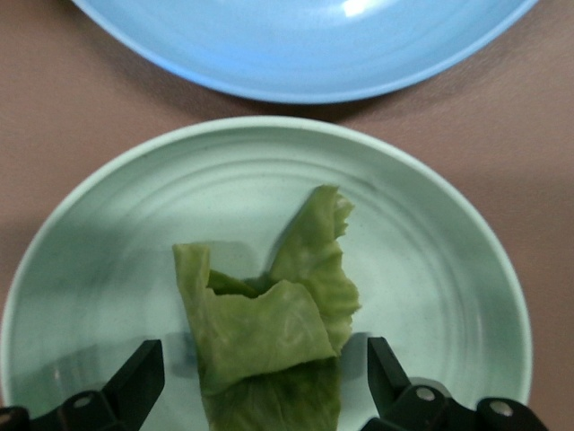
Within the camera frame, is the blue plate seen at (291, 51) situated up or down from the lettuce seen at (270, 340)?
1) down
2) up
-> 2
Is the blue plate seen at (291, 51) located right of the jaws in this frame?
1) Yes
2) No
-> 1
